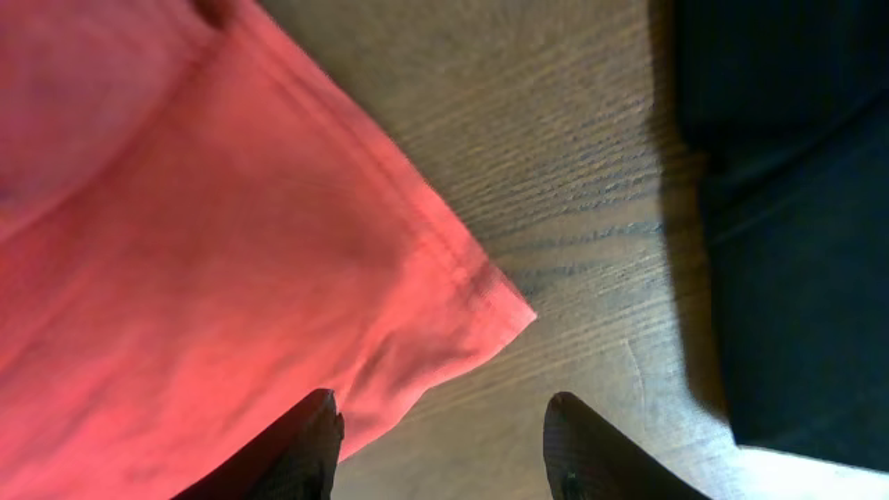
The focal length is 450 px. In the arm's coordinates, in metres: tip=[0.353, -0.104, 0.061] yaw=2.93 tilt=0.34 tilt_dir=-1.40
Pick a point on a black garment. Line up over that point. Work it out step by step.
Black garment: at (782, 61)
Spot straight below the gripper: (464, 327)
Offset right in the picture ≈ 0.088 m
Offset up in the picture ≈ 0.083 m
Picture right, in the arm's axes = (cos(yaw), sin(yaw)) = (cos(2.93), sin(2.93)) = (-0.978, 0.210)
Picture up, in the arm's axes = (-sin(yaw), cos(yaw)) = (-0.210, -0.978)
Move = offset right × picture right + offset up × picture up = 0.088 × (-0.978, 0.210) + 0.083 × (-0.210, -0.978) = (-0.103, -0.063) m
New position = tip + move = (0.353, -0.104) + (-0.103, -0.063) = (0.250, -0.167) m
Distance to move = √((-0.103)² + (-0.063)²) = 0.121 m
Lined up before the move (within 0.02 m)? 0.121 ≥ 0.02, so no
